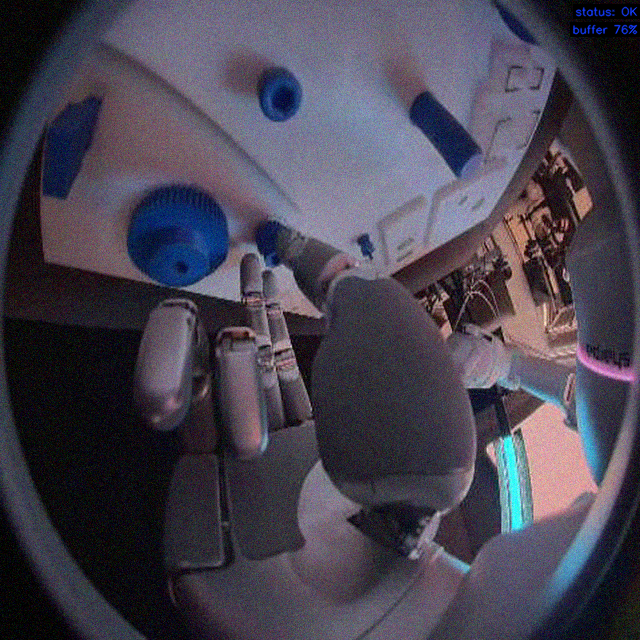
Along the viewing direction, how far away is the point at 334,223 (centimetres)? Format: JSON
{"result_cm": 14.4}

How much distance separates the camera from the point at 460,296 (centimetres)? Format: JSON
{"result_cm": 66.0}

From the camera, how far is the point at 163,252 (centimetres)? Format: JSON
{"result_cm": 7.0}

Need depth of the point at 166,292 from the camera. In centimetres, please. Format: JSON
{"result_cm": 12.1}

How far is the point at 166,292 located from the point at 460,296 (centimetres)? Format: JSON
{"result_cm": 95.7}

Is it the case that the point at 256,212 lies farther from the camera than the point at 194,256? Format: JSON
{"result": true}

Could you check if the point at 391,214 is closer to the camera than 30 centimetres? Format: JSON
{"result": true}

